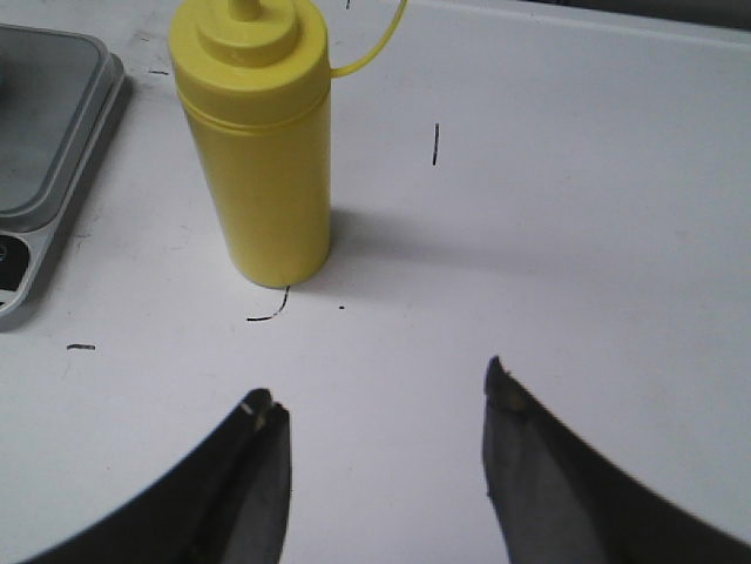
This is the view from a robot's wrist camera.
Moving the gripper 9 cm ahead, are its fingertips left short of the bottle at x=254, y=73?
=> yes
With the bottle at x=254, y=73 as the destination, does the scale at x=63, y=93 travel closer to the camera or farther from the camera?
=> closer
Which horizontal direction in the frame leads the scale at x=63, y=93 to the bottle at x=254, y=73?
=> right
